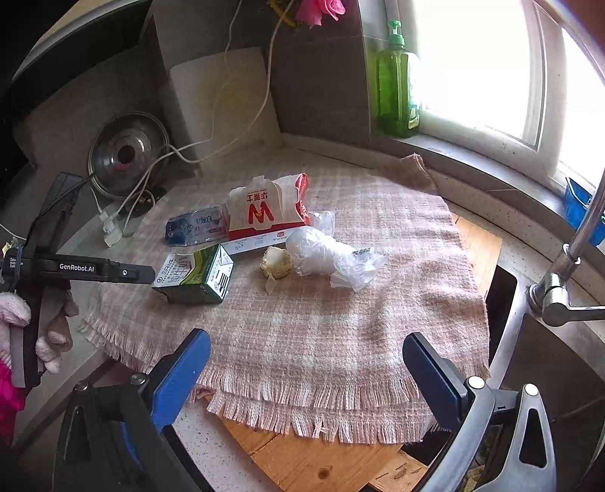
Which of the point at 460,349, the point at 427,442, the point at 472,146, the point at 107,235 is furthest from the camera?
the point at 107,235

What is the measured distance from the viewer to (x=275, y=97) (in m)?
0.574

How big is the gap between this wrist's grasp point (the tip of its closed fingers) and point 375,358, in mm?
105

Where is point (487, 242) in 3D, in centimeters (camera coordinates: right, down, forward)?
(28.9, -3.2, 28.7)

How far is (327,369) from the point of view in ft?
0.650

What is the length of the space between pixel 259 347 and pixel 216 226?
233 mm

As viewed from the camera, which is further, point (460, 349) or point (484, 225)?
point (484, 225)

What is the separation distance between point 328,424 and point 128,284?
40.0 centimetres

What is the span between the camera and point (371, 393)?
0.178 metres

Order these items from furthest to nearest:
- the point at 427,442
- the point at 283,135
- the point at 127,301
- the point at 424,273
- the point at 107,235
1. the point at 283,135
2. the point at 107,235
3. the point at 127,301
4. the point at 424,273
5. the point at 427,442

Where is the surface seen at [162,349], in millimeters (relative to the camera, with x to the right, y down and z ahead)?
(-184, 113, 245)

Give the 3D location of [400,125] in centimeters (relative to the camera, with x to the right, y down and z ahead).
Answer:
(21.2, -30.5, 42.3)

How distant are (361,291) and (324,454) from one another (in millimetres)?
174

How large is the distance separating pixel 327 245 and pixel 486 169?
0.356 m

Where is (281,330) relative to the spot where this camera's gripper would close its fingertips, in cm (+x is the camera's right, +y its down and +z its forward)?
(-2.6, 3.5, 10.7)

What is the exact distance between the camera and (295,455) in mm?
150

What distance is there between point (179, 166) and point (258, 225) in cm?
57.0

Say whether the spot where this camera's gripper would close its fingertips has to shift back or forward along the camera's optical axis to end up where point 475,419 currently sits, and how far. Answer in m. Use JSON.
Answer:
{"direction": "back", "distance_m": 0.086}

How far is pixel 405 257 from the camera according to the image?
276 millimetres

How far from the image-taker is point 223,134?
1.782ft

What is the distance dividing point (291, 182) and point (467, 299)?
0.276 meters

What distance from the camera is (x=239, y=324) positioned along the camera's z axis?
0.811ft

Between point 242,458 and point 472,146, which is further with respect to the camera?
point 472,146

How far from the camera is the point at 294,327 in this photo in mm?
236

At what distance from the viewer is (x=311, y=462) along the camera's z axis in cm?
14.5

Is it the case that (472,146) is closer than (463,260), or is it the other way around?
(463,260)

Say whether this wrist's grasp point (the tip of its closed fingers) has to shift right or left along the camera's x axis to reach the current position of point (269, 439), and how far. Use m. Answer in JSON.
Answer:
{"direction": "left", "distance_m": 0.033}
